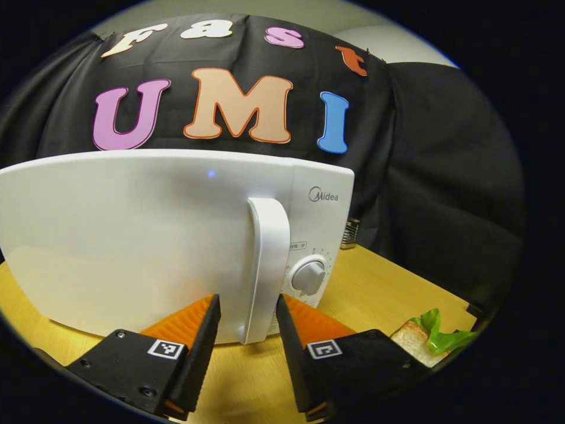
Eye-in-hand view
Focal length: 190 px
Find the depth of the point at (141, 326). Round it.
=> 11 centimetres.
Locate a wooden table with one point. Not visible? Then just say n/a.
=> (388, 282)
Check: the point at (222, 272) nearer than 5 centimetres to camera? Return a boolean.
=> False
